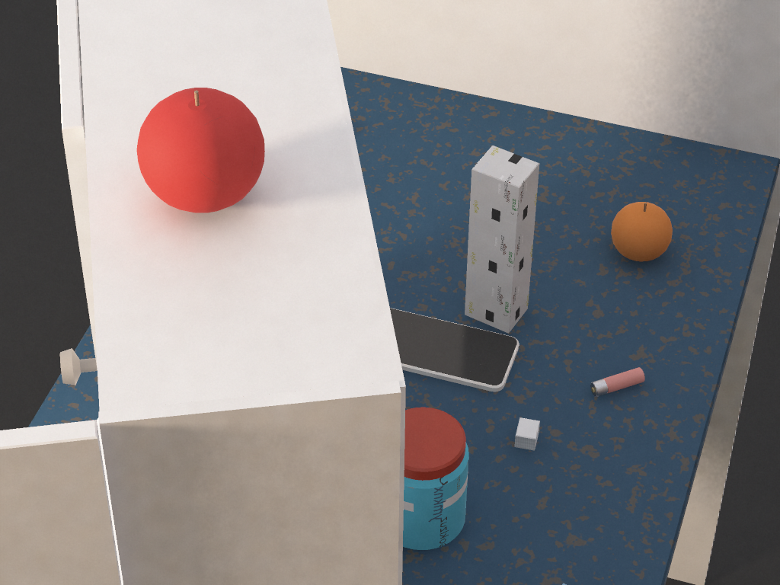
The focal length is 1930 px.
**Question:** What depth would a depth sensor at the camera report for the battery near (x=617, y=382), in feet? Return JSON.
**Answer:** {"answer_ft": 5.8}

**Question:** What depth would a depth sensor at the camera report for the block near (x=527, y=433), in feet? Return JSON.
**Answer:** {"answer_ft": 5.7}

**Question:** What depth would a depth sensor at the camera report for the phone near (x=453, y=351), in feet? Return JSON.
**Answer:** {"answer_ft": 6.0}

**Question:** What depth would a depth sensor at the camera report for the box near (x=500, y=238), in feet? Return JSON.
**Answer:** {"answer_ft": 5.8}

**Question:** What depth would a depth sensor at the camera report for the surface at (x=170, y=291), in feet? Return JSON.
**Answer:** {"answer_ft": 3.8}

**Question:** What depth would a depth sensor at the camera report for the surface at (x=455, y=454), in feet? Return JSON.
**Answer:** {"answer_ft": 5.2}

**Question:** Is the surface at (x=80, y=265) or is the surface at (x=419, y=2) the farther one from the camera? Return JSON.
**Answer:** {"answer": "surface at (x=80, y=265)"}

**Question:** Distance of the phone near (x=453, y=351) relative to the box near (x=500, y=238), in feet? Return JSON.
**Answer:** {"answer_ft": 0.4}

